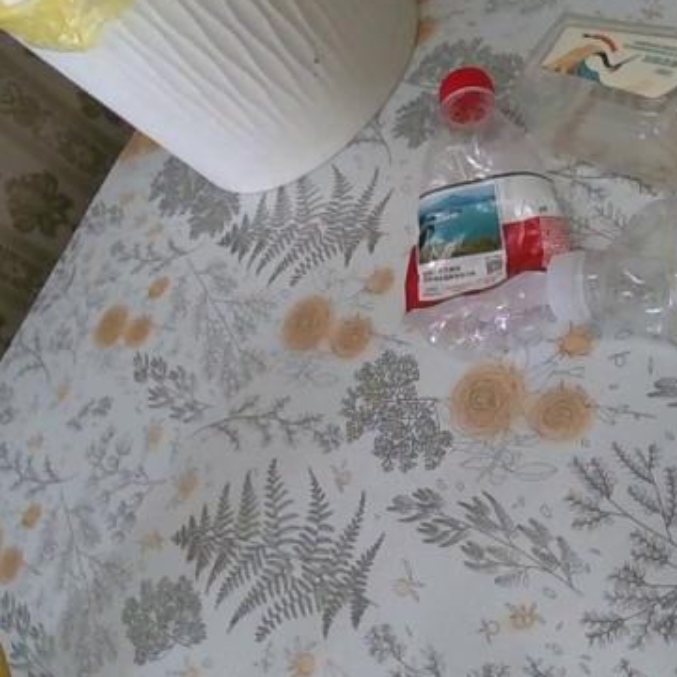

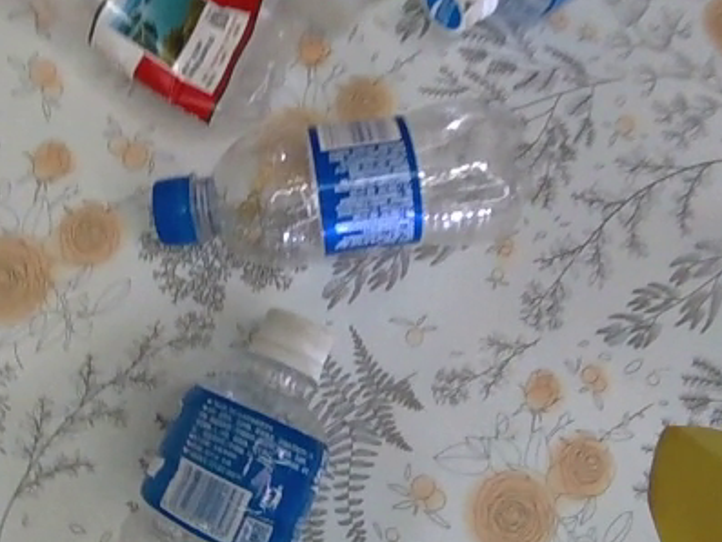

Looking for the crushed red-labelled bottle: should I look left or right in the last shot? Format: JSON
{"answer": "left"}
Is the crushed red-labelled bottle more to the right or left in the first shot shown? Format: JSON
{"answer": "right"}
